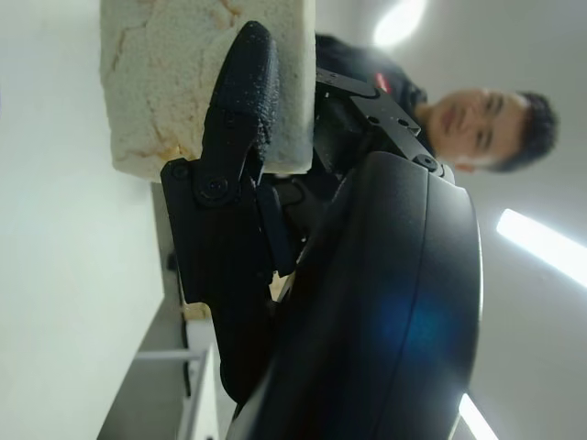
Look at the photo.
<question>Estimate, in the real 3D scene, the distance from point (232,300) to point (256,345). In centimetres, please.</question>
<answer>1.3 cm</answer>
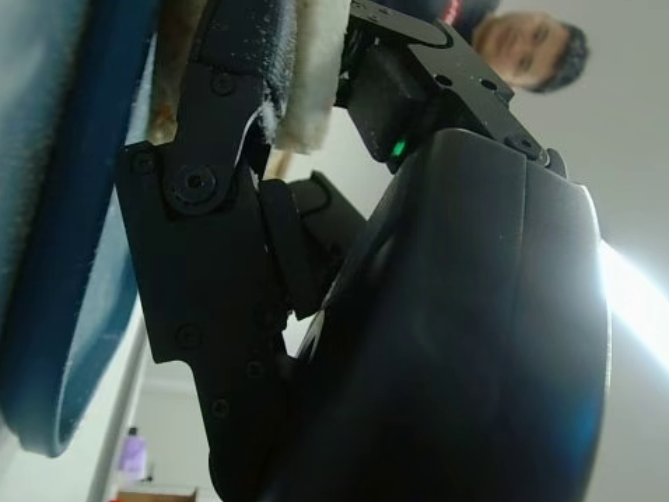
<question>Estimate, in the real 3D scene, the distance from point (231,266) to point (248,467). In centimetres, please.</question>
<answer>3.4 cm</answer>
